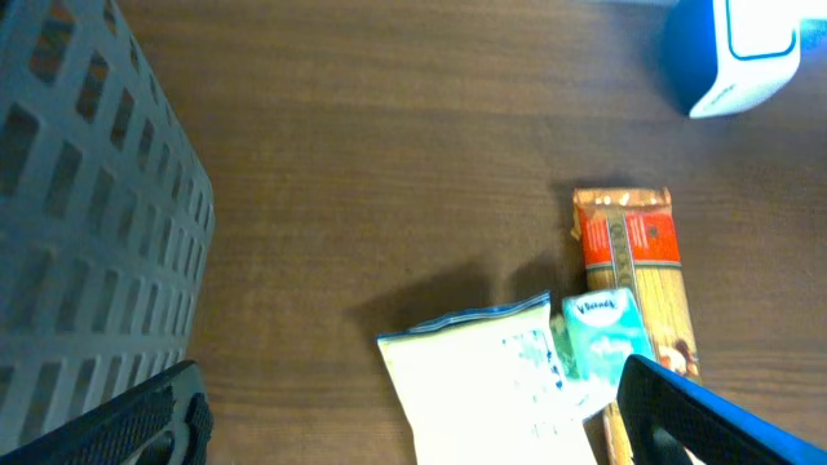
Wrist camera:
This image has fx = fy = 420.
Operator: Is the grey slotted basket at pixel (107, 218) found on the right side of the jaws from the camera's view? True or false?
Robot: false
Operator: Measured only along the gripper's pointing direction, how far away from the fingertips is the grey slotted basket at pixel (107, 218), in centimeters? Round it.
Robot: 10 cm
